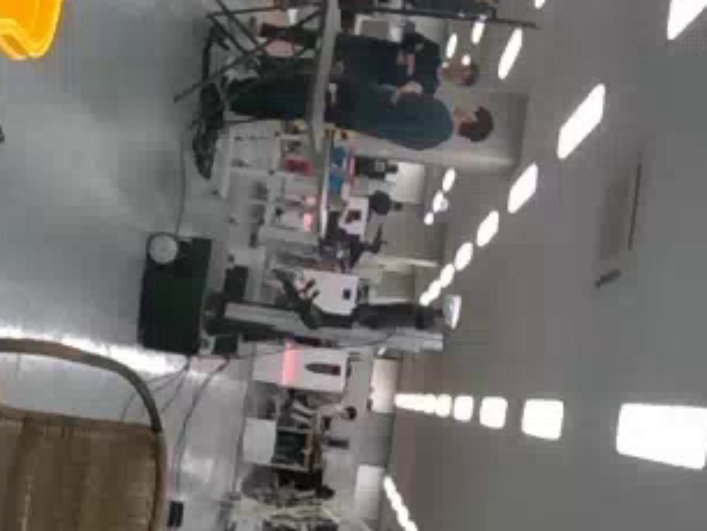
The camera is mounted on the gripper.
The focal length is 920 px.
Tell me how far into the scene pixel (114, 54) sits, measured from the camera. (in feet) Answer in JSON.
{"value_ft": 12.2}
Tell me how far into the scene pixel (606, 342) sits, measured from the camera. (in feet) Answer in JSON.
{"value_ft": 19.1}
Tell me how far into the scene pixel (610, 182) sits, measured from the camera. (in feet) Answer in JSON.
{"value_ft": 20.5}
